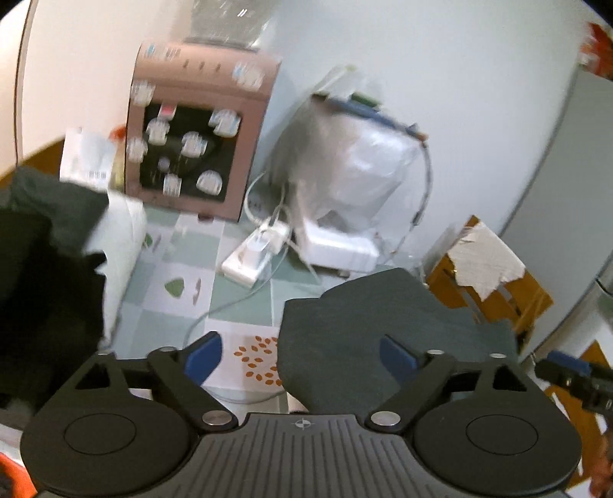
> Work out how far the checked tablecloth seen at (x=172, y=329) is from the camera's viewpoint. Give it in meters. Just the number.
0.357
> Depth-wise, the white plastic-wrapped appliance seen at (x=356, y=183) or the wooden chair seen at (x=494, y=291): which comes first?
white plastic-wrapped appliance
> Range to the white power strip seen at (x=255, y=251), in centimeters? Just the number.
43.5
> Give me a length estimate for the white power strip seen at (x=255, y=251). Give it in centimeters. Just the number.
12.7
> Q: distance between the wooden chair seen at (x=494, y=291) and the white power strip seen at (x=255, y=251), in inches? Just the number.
30.4
